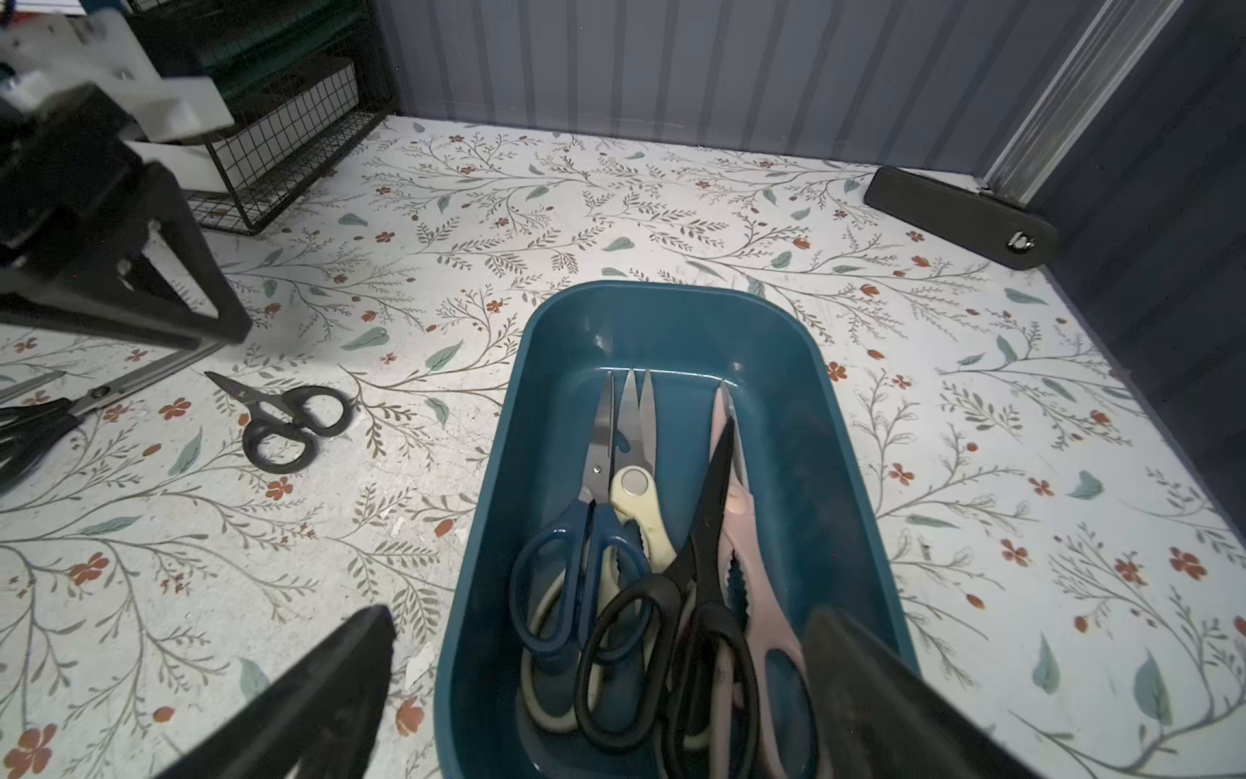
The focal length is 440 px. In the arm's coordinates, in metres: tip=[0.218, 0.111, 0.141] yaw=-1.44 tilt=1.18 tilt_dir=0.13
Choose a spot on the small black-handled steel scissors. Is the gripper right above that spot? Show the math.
Small black-handled steel scissors: at (266, 426)
Spot straight below the gripper: (600, 712)
Gap right in the picture ≈ -0.216 m
Gap up in the picture ≈ 0.136 m
Picture right, in the arm's axes = (cos(yaw), sin(yaw)) = (cos(-1.44), sin(-1.44)) = (0.130, -0.991)
Picture up, in the arm's axes = (-sin(yaw), cos(yaw)) = (0.991, 0.130)
Move = gap right × picture right + gap up × picture up = -0.216 × (0.130, -0.991) + 0.136 × (0.991, 0.130) = (0.107, 0.232) m
Goal = tip + move = (0.218, 0.111) + (0.107, 0.232) = (0.325, 0.343) m
Distance to move = √(0.107² + 0.232²) = 0.255 m
Lined up (within 0.02 m)? 0.255 ≥ 0.02, so no
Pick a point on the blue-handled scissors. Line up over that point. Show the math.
Blue-handled scissors: at (586, 526)
Spot straight below the gripper: (600, 712)
Gap right in the picture ≈ -0.010 m
Gap up in the picture ≈ 0.072 m
Picture right, in the arm's axes = (cos(yaw), sin(yaw)) = (cos(-1.44), sin(-1.44)) = (0.130, -0.991)
Picture up, in the arm's axes = (-sin(yaw), cos(yaw)) = (0.991, 0.130)
Move = gap right × picture right + gap up × picture up = -0.010 × (0.130, -0.991) + 0.072 × (0.991, 0.130) = (0.070, 0.019) m
Goal = tip + move = (0.218, 0.111) + (0.070, 0.019) = (0.288, 0.130) m
Distance to move = √(0.070² + 0.019²) = 0.073 m
Already lined up (within 0.02 m)? 0.073 ≥ 0.02, so no
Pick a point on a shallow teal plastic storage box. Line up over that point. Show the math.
Shallow teal plastic storage box: at (698, 333)
Spot straight below the gripper: (600, 712)
Gap right in the picture ≈ 0.060 m
Gap up in the picture ≈ 0.187 m
Picture right, in the arm's axes = (cos(yaw), sin(yaw)) = (cos(-1.44), sin(-1.44)) = (0.130, -0.991)
Picture up, in the arm's axes = (-sin(yaw), cos(yaw)) = (0.991, 0.130)
Move = gap right × picture right + gap up × picture up = 0.060 × (0.130, -0.991) + 0.187 × (0.991, 0.130) = (0.193, -0.035) m
Goal = tip + move = (0.218, 0.111) + (0.193, -0.035) = (0.411, 0.076) m
Distance to move = √(0.193² + (-0.035)²) = 0.196 m
Already lined up (within 0.02 m)? 0.196 ≥ 0.02, so no
